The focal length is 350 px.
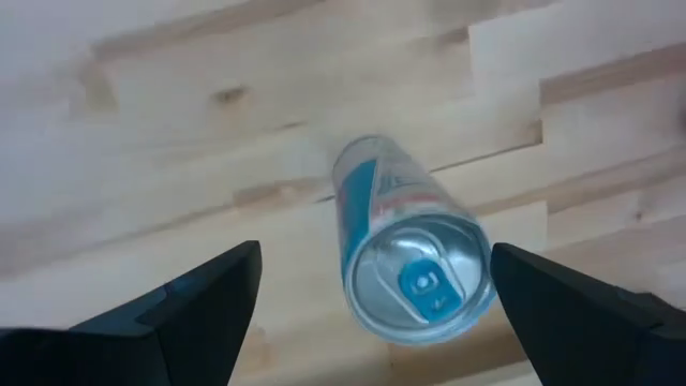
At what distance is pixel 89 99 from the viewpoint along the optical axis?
214 millimetres

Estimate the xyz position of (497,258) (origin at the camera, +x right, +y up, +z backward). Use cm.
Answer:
(4.5, -1.9, -10.4)

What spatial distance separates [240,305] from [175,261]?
0.629ft

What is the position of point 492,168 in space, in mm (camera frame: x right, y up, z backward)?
(105, 20, -248)

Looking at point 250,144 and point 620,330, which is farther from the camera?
point 250,144

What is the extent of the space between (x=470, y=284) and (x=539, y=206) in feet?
0.593

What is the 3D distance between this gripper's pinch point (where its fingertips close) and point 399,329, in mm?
29

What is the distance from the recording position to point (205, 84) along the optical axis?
0.216 meters

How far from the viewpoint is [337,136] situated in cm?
23.3

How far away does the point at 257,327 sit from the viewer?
0.907 feet

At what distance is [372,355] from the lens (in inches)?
11.60

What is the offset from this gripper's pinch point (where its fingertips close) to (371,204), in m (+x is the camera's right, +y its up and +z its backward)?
(-0.001, 0.016, -0.012)

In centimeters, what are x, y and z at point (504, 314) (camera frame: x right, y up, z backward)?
(13.3, -10.0, -29.1)

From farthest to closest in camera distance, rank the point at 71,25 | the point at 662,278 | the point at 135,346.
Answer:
1. the point at 662,278
2. the point at 71,25
3. the point at 135,346

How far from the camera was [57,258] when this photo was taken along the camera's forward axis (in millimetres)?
246

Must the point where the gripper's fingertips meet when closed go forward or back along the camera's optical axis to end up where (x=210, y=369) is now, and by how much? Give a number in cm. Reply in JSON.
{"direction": "back", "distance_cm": 3.5}

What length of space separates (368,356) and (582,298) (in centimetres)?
25.3

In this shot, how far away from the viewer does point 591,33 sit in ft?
0.733

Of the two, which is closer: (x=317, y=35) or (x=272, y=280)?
(x=317, y=35)

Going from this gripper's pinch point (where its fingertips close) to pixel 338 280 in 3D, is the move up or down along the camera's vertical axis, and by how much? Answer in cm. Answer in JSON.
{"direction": "down", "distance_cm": 4.6}

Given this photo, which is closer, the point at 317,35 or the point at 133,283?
the point at 317,35

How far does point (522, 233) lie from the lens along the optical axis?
0.267 metres

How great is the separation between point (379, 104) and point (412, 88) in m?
0.023

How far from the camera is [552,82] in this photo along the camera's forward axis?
0.231 m

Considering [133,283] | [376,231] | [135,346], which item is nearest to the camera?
[135,346]

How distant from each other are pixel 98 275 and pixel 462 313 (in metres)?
0.260

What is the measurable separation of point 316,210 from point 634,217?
24.9 centimetres
